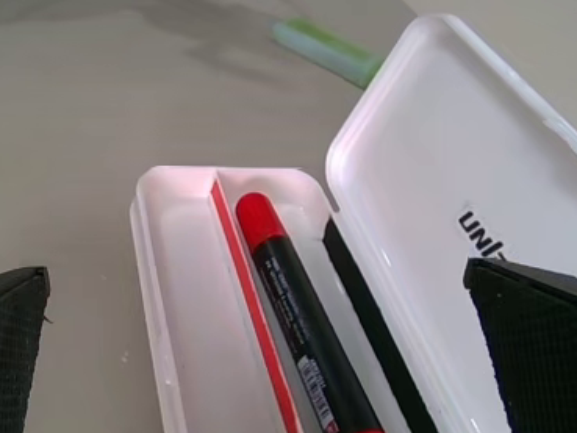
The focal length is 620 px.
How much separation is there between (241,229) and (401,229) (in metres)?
0.067

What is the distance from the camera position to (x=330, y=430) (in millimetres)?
199

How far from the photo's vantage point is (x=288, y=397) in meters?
0.199

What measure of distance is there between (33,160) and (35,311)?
0.223m

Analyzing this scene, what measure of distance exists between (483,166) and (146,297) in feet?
0.429

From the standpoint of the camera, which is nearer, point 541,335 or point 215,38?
point 541,335

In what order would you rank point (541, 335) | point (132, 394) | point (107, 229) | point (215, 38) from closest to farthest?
point (541, 335), point (132, 394), point (107, 229), point (215, 38)

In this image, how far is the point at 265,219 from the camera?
0.862 ft

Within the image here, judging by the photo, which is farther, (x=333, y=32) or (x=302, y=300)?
(x=333, y=32)

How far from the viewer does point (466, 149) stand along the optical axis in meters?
0.237

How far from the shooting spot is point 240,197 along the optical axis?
28.6 cm

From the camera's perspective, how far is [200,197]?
0.926ft

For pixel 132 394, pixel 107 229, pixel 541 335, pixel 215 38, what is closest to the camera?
pixel 541 335

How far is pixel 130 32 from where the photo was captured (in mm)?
412

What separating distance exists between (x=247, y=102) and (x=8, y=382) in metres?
0.313

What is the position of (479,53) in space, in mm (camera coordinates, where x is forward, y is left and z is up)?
(236, -68, 59)

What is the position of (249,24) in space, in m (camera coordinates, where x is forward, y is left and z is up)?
(0.461, 0.030, 0.142)

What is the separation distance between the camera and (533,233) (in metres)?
0.208

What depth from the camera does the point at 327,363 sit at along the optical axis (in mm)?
212

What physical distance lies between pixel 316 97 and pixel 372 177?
0.448ft

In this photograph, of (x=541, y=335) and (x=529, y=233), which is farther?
(x=529, y=233)

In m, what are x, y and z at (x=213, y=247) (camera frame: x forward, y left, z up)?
(0.265, 0.033, -0.014)

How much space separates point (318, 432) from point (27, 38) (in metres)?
0.306
